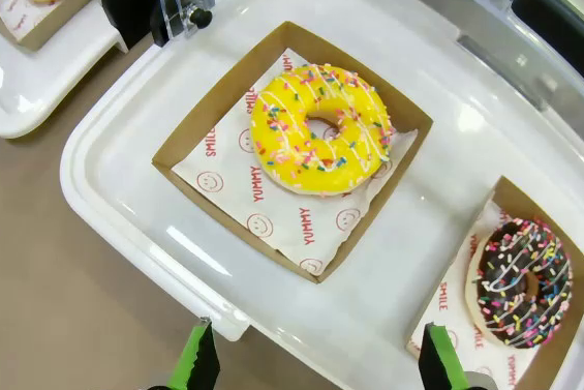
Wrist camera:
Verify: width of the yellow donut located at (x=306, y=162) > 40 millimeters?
Yep.
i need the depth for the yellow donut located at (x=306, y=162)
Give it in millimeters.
224
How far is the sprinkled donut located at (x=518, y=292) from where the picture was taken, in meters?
0.219
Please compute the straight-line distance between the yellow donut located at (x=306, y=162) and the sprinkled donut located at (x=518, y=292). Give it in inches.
6.5
